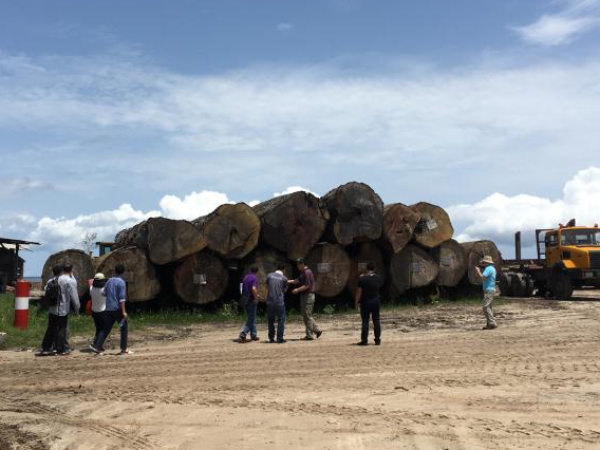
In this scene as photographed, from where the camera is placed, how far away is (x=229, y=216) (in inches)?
701

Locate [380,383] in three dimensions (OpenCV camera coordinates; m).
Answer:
(1.03, 2.04, 8.87)

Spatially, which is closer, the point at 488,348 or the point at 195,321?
the point at 488,348

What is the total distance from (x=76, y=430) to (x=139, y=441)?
0.80 metres

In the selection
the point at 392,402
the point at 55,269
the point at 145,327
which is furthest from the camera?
the point at 145,327

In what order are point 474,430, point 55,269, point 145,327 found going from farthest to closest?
1. point 145,327
2. point 55,269
3. point 474,430

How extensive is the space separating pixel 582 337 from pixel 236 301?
9124 mm

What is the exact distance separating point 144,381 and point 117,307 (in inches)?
133

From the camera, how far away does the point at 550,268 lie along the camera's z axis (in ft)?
79.4

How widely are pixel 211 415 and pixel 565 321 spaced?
40.6ft

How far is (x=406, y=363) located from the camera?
10.6 meters

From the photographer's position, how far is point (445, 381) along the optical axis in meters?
9.01

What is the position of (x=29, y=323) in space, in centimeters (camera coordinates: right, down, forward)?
(-667, 244, 1650)

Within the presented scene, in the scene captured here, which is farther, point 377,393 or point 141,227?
point 141,227

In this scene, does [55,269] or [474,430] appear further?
[55,269]

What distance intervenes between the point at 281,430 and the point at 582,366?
5.78 metres

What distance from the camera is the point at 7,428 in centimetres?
657

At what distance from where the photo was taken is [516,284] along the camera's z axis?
25743 mm

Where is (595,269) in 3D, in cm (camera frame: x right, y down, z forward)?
(963, 146, 2285)

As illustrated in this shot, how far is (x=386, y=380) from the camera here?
910 centimetres

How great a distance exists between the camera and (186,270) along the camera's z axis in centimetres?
1797

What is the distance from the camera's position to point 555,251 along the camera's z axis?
78.8 ft

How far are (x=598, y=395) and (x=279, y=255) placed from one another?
445 inches
